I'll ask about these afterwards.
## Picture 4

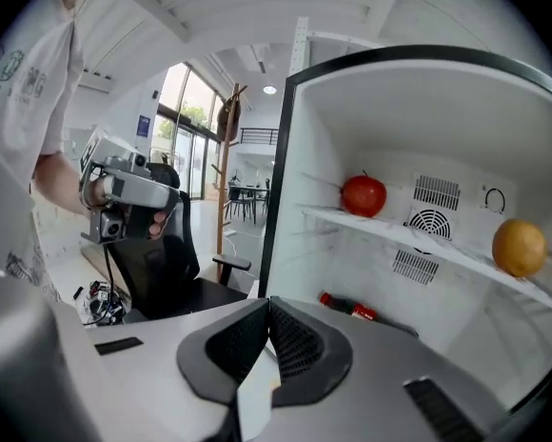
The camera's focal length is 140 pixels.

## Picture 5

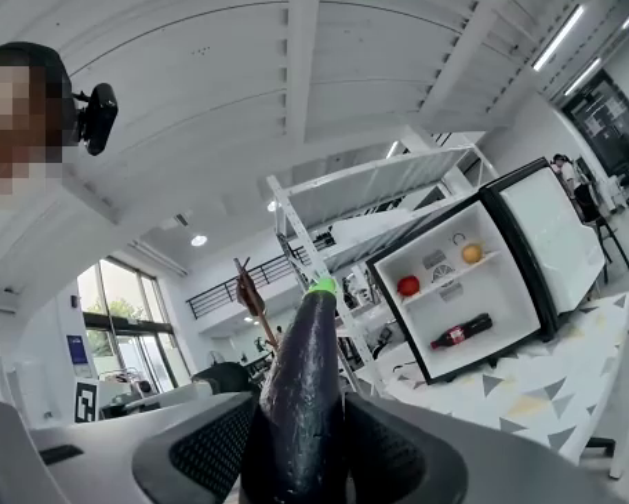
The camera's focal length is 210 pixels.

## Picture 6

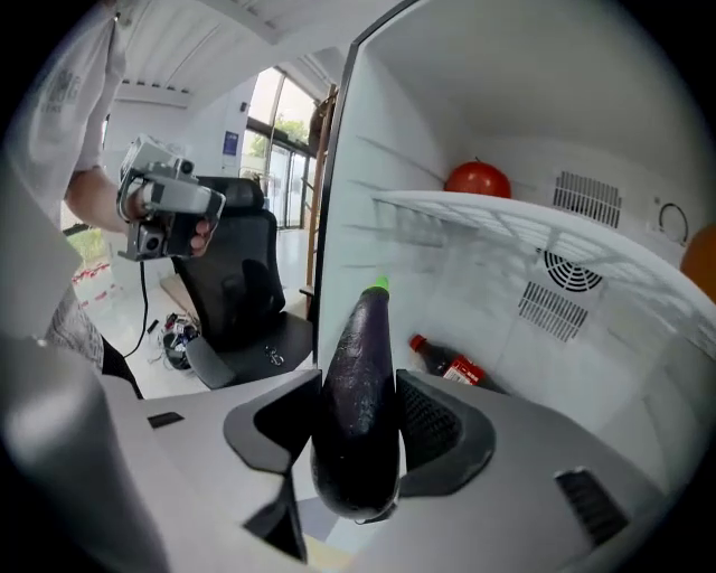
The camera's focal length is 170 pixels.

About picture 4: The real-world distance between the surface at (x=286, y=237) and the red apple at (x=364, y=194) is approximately 15.9 cm.
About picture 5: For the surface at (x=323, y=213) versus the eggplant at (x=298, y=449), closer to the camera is the eggplant at (x=298, y=449).
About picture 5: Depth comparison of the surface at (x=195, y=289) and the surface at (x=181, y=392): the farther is the surface at (x=195, y=289).
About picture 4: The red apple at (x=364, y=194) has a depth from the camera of 22.6 cm.
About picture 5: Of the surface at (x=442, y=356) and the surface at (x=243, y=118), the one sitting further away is the surface at (x=243, y=118).
